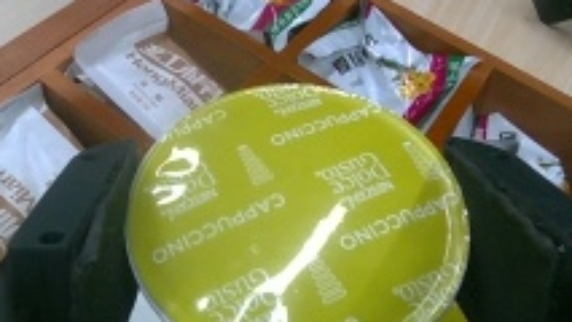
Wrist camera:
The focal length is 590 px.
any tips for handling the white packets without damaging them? Pinch them gently by an edge so the thin wrapping doesn't tear.
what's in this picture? A gripper's dark jaws are around a round yellow-green item with white print, above a wooden tray with compartments of packets.
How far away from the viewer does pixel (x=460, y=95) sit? 0.232 m
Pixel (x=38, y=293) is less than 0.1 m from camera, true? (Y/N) Y
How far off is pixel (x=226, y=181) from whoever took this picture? 0.093 m
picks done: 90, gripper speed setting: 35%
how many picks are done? 90 picks
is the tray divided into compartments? Yes, wooden dividers split it into sections.
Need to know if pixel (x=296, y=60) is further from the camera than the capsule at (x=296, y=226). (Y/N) Y
